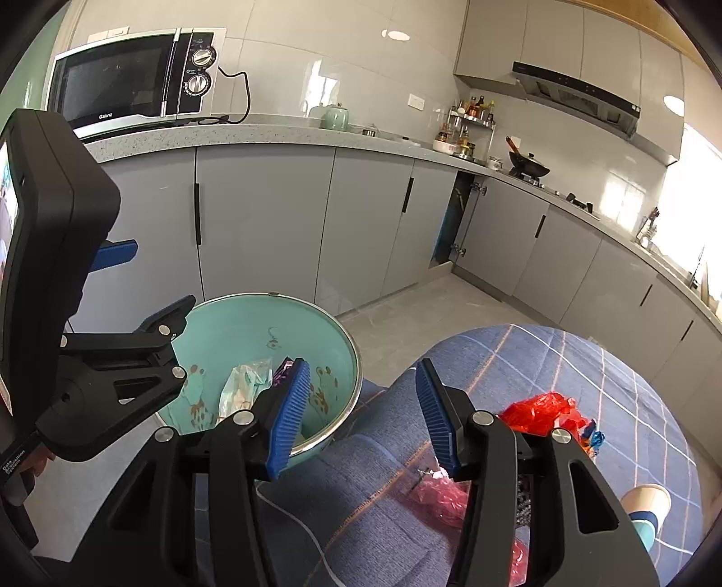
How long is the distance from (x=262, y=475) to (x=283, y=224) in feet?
2.46

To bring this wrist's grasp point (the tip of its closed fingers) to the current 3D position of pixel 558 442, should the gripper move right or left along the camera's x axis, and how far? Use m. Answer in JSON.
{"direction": "right", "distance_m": 0.057}

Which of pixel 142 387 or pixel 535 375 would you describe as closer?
pixel 142 387

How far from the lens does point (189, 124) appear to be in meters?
0.52

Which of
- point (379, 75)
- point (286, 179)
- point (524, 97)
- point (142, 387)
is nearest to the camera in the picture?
point (142, 387)

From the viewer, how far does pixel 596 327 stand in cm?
126.1

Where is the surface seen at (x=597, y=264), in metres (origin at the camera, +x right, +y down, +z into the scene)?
(1.374, -0.184, 1.185)

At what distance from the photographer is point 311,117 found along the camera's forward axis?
45.89 inches

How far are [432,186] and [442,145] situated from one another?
2.023 ft

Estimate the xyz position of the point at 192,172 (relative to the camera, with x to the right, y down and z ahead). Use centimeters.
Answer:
(-36.7, -26.8, 48.0)

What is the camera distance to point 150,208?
45.0 centimetres

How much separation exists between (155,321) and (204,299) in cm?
63.7

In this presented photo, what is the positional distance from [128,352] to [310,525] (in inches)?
6.12

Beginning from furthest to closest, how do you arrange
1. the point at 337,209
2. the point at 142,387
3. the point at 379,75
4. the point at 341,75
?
the point at 379,75 → the point at 341,75 → the point at 337,209 → the point at 142,387

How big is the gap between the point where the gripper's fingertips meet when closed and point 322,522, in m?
0.12

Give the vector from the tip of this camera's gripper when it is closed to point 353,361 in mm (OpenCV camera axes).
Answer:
(-9, 30, 149)

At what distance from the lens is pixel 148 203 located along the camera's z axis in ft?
1.44

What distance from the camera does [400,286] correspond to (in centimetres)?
143.9

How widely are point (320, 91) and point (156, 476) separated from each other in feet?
4.94

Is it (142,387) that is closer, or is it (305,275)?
(142,387)

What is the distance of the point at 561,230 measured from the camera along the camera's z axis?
1302 mm

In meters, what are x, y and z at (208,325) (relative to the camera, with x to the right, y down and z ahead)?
(-0.192, 0.036, 0.311)

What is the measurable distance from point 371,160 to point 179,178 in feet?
1.94

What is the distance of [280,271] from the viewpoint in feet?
2.71

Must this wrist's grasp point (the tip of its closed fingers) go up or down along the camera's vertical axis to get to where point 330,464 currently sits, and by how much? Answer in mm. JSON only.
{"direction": "down", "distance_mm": 84}

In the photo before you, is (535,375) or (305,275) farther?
(305,275)

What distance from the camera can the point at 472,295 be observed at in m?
1.72
